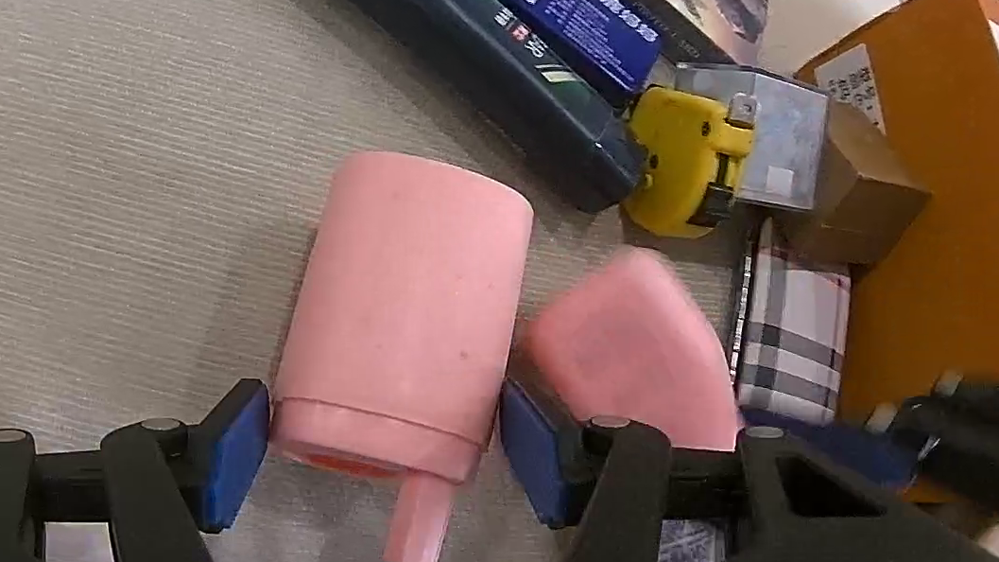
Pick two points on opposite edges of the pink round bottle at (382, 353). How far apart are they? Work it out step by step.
Real span ≈ 4.6 cm
Edge pixels: (288, 326), (500, 388)
Span in pixels = √((500 − 288)² + (388 − 326)²) = 221 px
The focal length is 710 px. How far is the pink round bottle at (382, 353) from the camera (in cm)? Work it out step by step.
Distance from the camera = focal length × real span / span in pixels = 710 × 4.6 / 221 = 14.8 cm
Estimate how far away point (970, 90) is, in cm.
20.4
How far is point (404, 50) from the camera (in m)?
0.224
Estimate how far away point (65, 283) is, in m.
0.168
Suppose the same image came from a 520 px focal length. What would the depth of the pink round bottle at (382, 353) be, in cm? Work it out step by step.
Distance from the camera = focal length × real span / span in pixels = 520 × 4.6 / 221 = 10.8 cm
